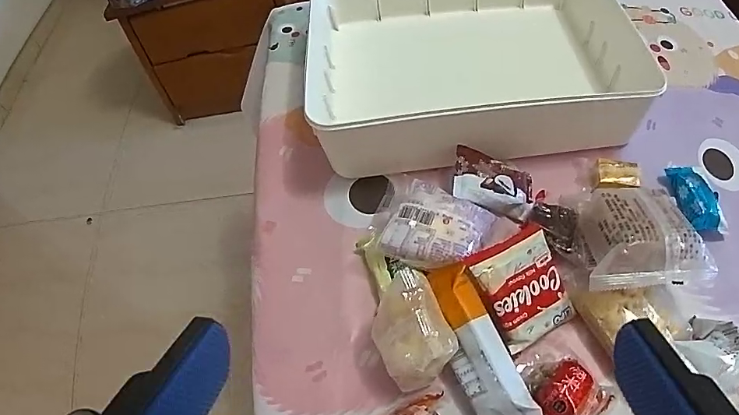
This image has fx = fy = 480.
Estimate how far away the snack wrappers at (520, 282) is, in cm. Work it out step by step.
Physical span ≈ 7.6 cm
Opposite edges: (500, 243), (547, 332)
Span in pixels = √((547 − 500)² + (332 − 243)²) = 101 px
Depth = focal length × physical span / span in pixels = 480 × 7.6 / 101 = 36.1 cm
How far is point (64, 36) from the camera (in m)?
1.750
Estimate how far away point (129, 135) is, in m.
1.366
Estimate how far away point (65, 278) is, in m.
1.095
